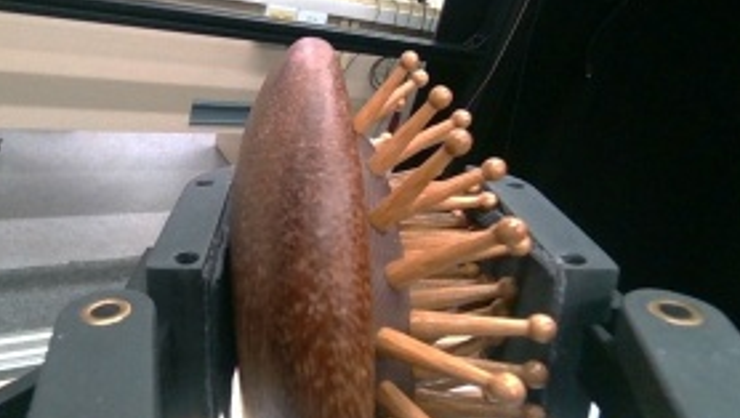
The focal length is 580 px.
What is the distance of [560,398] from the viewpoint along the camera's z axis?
0.292ft

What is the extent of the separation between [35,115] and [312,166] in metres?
1.340

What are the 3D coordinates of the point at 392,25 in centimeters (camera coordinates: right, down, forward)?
(5.5, -48.4, 151.8)

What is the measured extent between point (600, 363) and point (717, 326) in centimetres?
1.5

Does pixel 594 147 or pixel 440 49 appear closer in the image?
pixel 440 49

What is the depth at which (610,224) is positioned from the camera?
1.370m

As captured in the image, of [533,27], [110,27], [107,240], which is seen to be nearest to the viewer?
[110,27]

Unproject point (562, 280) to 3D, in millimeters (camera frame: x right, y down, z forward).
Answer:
(27, 10, 86)

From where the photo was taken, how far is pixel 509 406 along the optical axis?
89mm

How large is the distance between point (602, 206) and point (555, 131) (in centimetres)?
21.5

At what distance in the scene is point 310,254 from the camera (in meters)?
0.072

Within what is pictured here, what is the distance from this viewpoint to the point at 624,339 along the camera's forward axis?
78mm

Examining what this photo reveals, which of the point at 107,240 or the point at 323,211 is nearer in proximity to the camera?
the point at 323,211

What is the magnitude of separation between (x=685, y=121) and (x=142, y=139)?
1604 millimetres

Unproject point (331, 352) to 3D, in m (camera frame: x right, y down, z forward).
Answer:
(-0.005, 0.017, 0.068)

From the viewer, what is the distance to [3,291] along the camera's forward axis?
1.195 metres

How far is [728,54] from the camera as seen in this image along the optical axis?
1.144 metres

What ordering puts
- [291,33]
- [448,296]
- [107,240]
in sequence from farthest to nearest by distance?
[107,240] → [291,33] → [448,296]

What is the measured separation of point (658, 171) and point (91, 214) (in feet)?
4.550

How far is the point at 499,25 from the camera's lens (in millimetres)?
1305

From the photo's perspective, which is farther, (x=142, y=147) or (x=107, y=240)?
(x=142, y=147)

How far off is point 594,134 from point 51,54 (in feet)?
3.973

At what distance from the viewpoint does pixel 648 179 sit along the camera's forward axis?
4.256 ft
